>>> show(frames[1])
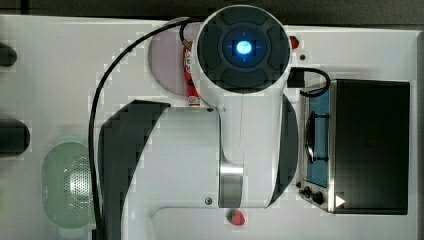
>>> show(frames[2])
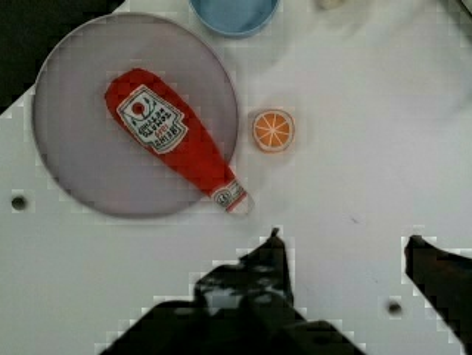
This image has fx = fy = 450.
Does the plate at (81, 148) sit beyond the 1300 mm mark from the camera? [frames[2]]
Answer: no
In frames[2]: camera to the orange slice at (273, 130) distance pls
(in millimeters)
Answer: 546 mm
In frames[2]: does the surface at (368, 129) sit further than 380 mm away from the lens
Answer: yes
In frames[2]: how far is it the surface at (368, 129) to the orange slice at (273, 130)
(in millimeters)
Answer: 115 mm
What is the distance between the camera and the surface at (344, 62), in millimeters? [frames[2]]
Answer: 547 mm
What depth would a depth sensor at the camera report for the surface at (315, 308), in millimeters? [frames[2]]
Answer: 545 mm
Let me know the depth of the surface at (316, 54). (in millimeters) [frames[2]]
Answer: 549 mm
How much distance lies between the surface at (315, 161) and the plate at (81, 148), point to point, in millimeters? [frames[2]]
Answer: 281 mm
